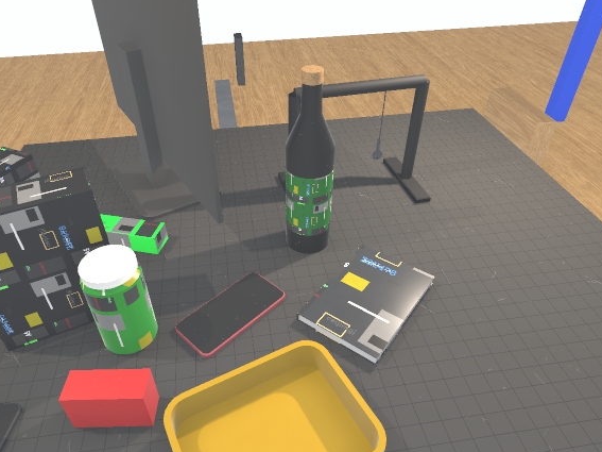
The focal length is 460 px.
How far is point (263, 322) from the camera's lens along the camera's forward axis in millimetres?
664

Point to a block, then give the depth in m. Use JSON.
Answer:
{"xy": [109, 398], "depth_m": 0.500}

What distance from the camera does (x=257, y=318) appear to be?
2.174ft

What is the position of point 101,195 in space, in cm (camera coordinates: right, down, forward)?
(-40.5, -6.2, 91.0)

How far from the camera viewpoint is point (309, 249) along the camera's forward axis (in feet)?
2.550

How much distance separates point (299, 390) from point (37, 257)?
36.8 cm

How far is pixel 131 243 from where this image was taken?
0.769 metres

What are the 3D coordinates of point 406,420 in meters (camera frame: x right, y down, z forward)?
(0.124, 0.232, 0.554)

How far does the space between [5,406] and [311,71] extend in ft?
1.878

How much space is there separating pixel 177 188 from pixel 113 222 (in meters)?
0.168

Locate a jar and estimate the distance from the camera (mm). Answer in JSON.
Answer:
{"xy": [118, 298], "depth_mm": 546}

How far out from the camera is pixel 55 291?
1.958ft

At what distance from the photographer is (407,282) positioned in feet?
2.337

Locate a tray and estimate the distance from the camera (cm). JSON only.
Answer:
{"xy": [276, 430], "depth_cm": 53.6}

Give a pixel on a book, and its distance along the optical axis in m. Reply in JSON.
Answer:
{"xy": [366, 302], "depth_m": 0.678}

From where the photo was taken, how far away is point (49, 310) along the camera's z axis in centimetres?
60.8

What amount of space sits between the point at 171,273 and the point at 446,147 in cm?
69.1

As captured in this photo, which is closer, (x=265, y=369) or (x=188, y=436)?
(x=188, y=436)

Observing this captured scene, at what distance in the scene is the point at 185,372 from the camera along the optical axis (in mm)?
596

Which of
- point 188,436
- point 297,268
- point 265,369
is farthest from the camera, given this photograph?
point 297,268
